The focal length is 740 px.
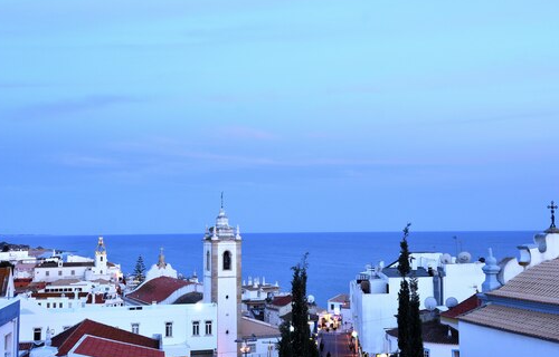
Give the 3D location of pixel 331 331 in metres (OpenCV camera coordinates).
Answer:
(4.23, 12.52, 60.29)

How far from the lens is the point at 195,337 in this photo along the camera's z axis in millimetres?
45004

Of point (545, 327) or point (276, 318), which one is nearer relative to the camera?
point (545, 327)

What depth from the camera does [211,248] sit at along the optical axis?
47.0 metres

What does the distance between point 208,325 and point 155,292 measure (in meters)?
9.02

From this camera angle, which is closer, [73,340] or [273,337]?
[73,340]

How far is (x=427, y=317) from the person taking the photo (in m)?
32.3

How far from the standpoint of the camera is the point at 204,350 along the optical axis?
148 feet

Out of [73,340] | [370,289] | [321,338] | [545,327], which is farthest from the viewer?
[321,338]

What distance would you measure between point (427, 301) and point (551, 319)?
18.1 metres

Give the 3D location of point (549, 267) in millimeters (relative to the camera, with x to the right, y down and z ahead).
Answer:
(6821, 2247, 18692)

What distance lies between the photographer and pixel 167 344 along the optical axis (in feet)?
145

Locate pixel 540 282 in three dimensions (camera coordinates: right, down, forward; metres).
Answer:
(6.25, 2.50, 17.71)

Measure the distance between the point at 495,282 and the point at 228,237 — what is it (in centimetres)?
2941

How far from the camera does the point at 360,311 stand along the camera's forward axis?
43188mm

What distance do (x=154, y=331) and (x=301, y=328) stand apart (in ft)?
93.8

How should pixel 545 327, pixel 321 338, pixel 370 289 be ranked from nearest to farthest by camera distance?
pixel 545 327 < pixel 370 289 < pixel 321 338

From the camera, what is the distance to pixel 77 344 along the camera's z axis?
2828cm

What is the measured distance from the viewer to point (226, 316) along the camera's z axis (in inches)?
1816

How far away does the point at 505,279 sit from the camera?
19615 mm

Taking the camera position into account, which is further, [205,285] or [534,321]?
[205,285]

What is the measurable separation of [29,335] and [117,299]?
1985 cm

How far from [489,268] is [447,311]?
11742mm
